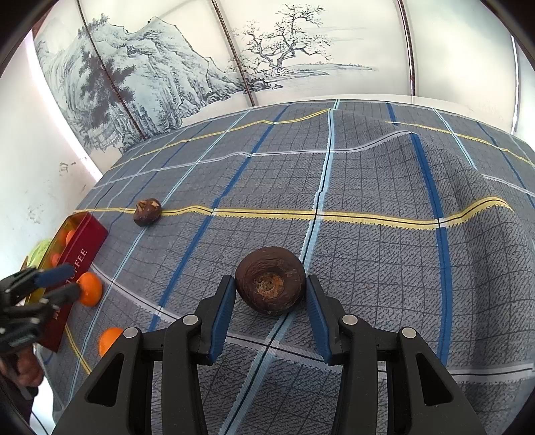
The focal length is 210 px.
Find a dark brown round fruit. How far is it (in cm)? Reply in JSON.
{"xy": [270, 277], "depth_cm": 11.3}
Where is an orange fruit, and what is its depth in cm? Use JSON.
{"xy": [108, 337], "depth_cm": 10.2}
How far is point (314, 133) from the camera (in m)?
0.266
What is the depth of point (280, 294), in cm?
11.0
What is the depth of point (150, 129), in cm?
66.8
